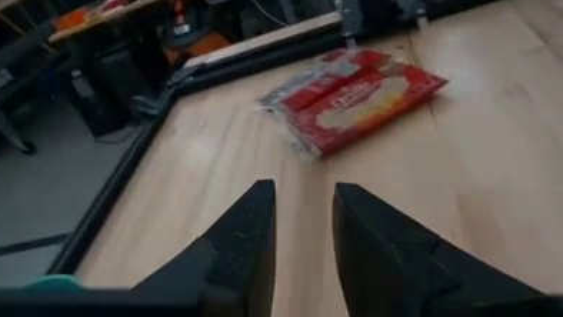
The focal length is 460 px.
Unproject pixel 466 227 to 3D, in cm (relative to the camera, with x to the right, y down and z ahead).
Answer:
(13.9, 5.2, 35.5)

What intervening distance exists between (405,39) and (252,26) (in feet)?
8.279

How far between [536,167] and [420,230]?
1.135 feet

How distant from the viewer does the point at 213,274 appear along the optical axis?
0.064m

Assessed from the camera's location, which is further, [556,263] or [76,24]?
[76,24]

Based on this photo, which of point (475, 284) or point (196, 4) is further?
point (196, 4)

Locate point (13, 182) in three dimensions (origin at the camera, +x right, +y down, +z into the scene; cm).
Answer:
(-179.8, 15.9, 305.4)

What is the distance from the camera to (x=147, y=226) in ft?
1.672

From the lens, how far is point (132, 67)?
9.326 feet

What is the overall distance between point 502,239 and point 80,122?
143.83 inches

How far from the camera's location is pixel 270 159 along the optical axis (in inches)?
20.68

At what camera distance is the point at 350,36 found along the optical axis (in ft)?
2.274

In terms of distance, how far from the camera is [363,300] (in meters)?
0.085

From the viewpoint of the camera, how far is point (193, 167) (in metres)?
0.575

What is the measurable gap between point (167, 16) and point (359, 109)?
2.607 m

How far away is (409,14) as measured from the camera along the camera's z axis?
2.193 ft

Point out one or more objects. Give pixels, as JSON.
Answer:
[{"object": "table", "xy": [380, 184]}]
